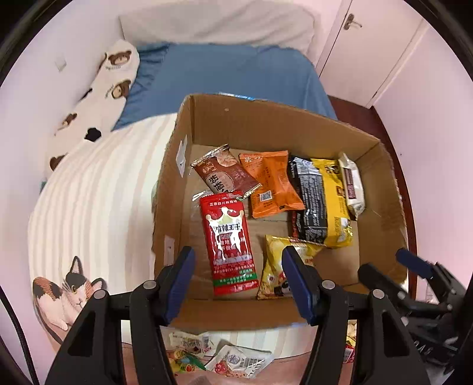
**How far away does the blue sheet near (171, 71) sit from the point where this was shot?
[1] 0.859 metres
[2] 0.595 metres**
[1]

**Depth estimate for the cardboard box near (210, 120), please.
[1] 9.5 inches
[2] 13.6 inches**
[1]

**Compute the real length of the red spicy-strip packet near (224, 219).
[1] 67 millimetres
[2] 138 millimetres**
[2]

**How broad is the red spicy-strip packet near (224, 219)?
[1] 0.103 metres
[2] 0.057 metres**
[2]

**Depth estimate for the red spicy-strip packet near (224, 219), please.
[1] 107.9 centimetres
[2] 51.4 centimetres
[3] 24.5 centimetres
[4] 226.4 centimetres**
[3]

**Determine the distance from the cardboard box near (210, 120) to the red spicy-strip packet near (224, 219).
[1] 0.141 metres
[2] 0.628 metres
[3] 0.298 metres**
[1]

